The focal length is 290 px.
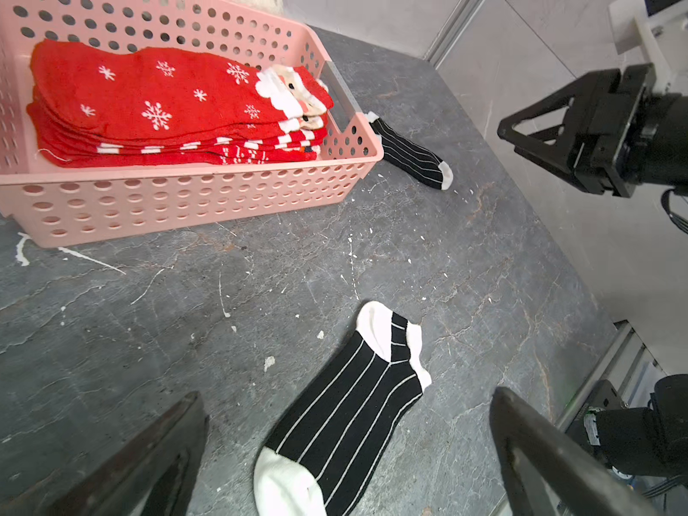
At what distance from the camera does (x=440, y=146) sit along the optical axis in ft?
1.779

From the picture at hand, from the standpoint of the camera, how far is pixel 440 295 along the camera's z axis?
0.363 m

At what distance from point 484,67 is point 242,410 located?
0.811 meters

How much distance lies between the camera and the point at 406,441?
10.40 inches

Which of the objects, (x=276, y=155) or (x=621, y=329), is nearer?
(x=276, y=155)

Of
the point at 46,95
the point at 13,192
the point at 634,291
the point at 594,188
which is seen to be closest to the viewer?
the point at 13,192

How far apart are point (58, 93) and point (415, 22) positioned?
70.4cm

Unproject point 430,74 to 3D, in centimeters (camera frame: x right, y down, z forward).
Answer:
(21.3, -42.5, 69.3)

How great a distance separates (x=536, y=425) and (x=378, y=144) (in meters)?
0.274

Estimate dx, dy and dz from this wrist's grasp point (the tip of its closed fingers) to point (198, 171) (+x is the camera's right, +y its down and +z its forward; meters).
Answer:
(-0.099, -0.101, 0.097)

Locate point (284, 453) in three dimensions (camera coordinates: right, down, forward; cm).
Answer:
(-4.2, 12.9, 21.0)

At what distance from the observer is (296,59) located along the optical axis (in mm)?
372

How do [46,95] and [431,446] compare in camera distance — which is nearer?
[46,95]

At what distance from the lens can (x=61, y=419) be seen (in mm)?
177

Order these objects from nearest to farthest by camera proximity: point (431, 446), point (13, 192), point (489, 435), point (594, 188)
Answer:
point (13, 192), point (594, 188), point (431, 446), point (489, 435)

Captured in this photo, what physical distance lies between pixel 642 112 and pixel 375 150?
205mm

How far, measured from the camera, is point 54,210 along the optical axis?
0.178 meters

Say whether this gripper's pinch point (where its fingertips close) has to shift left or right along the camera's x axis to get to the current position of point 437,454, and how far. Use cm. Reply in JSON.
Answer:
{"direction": "right", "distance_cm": 8.5}

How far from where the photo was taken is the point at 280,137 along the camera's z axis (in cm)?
30.9

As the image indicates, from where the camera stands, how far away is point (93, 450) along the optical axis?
0.583 ft

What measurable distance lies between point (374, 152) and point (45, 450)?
316 millimetres

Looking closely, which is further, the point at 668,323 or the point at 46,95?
the point at 668,323

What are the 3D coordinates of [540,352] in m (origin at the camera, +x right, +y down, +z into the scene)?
(0.273, 0.123, 0.402)

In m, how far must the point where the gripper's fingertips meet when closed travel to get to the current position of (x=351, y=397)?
0.169

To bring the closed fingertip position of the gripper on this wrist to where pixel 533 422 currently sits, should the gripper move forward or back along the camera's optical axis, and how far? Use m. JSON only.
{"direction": "back", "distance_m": 0.020}

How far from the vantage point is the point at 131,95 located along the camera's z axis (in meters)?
0.238

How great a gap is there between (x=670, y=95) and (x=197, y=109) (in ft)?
1.199
